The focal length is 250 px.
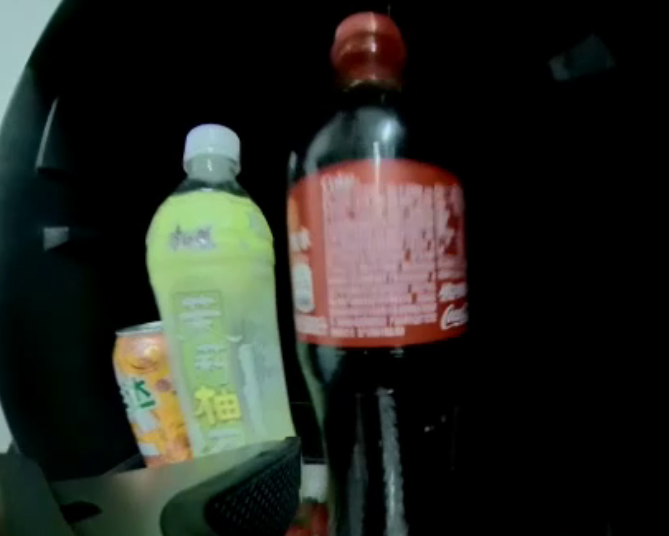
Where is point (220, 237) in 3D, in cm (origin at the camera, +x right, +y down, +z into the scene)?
(-5.0, -1.4, 11.0)

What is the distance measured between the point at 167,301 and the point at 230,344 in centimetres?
3.4

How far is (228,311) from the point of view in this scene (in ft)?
0.357

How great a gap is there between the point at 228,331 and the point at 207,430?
0.178 feet

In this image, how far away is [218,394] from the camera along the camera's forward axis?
102 millimetres

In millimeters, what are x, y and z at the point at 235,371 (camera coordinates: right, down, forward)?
(-47, 46, 107)

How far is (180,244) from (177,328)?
37 millimetres

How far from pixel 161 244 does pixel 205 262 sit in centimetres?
2.4

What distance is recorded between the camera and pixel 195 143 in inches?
4.88

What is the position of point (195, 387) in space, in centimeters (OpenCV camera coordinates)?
(-6.5, 5.2, 10.0)

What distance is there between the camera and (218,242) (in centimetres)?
10.9

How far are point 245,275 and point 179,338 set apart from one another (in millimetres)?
41

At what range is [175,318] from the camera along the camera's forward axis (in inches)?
4.03

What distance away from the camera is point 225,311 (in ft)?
0.355

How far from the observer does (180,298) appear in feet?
0.337

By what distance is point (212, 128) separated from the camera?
12.6 cm

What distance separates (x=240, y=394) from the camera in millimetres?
106

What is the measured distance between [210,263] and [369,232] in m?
0.076
